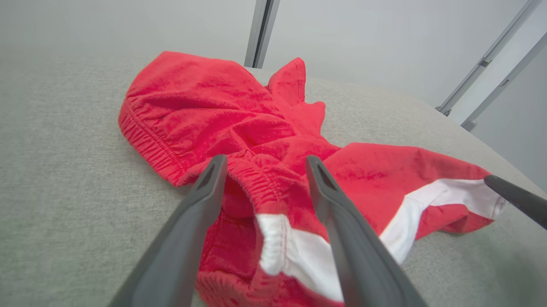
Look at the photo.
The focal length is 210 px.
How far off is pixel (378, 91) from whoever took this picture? 0.485 m
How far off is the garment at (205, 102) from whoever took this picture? 0.166 m
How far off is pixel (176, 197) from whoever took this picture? 0.154 m
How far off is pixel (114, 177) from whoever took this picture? 0.150 m
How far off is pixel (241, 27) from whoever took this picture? 0.598 m
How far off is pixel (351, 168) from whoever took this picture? 0.165 m
